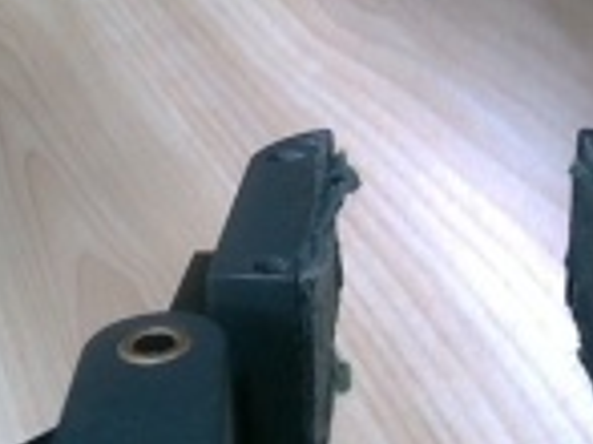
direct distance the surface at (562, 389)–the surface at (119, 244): 15.1 cm
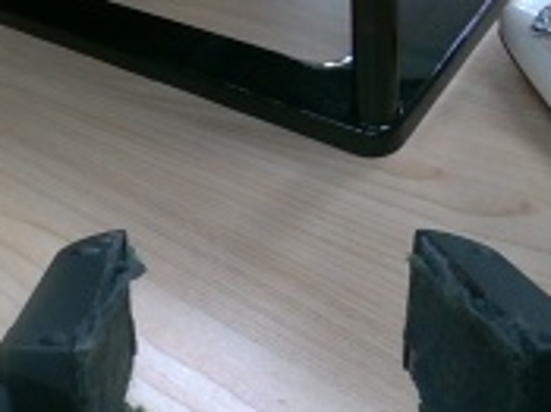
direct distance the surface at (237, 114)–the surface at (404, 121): 7.2 cm
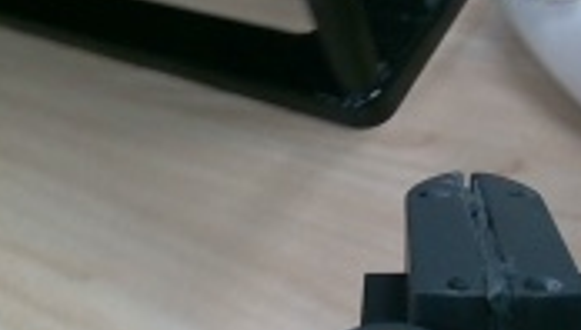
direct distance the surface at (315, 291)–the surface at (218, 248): 4.1 cm
